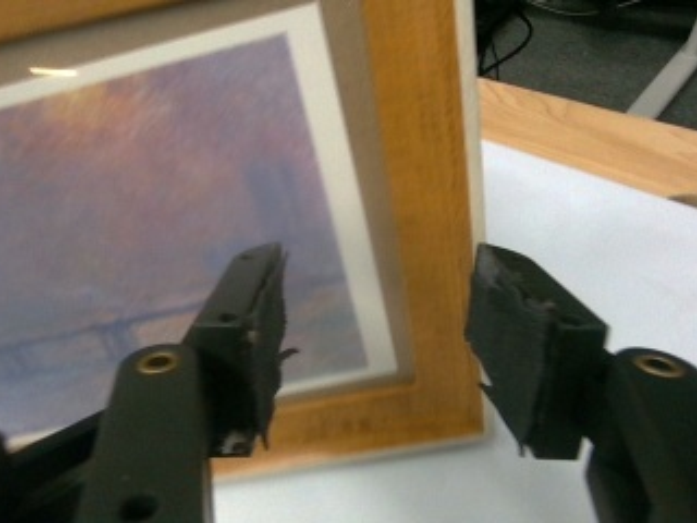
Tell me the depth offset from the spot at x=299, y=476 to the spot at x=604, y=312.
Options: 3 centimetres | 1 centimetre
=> 3 centimetres
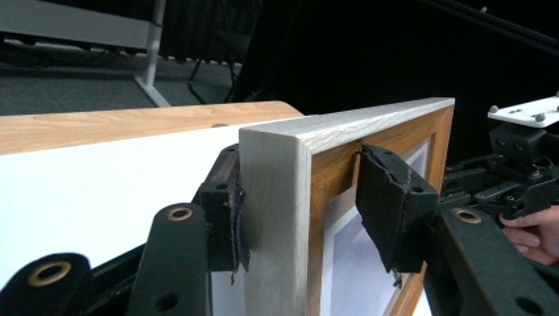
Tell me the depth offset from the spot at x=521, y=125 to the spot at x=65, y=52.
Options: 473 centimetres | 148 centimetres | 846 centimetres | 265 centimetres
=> 148 centimetres
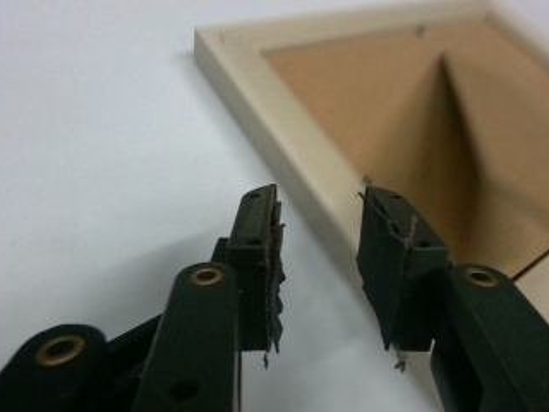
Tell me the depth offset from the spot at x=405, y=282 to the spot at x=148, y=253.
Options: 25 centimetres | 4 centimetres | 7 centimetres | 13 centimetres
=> 7 centimetres
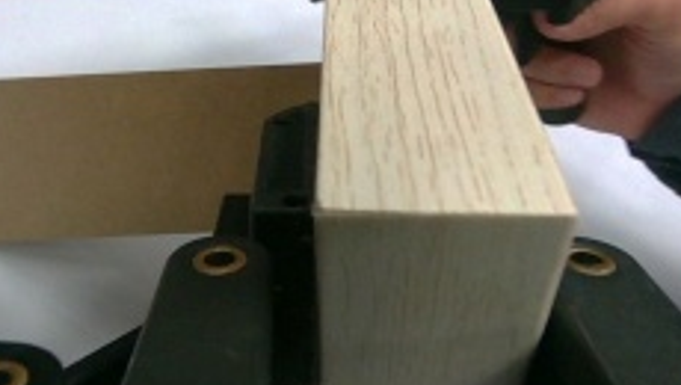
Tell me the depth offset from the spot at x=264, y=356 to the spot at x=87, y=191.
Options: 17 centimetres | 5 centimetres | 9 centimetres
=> 17 centimetres
